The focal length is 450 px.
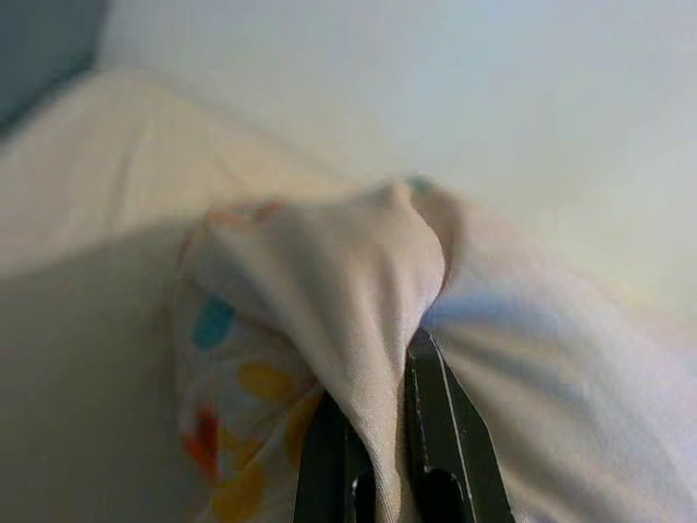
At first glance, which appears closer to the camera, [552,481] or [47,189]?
[552,481]

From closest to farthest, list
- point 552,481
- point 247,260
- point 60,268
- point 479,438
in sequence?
point 479,438, point 552,481, point 247,260, point 60,268

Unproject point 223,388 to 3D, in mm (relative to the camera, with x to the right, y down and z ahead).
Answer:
(-37, 37, 131)

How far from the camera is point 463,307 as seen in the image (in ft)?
0.383

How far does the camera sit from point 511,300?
11.8cm

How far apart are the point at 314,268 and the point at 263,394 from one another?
1.60 inches

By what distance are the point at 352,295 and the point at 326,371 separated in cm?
1.7

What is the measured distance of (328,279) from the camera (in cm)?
9.7

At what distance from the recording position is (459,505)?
0.222ft

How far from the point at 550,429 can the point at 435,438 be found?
49mm

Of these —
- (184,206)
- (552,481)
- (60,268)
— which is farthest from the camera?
(184,206)

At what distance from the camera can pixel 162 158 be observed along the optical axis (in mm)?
547

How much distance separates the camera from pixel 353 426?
0.076 meters

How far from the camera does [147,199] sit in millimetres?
486

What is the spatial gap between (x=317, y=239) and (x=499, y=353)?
55mm

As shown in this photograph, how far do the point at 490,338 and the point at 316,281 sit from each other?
0.050 meters

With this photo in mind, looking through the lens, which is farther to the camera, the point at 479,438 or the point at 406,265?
the point at 406,265

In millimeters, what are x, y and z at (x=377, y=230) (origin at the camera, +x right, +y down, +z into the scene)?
(7, -8, 113)

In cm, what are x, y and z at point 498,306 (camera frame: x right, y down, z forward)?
(3.9, 1.2, 11.7)

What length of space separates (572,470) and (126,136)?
57.1 centimetres

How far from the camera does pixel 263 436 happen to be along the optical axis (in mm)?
113

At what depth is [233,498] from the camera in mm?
92

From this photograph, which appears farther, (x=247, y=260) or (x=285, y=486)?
(x=247, y=260)
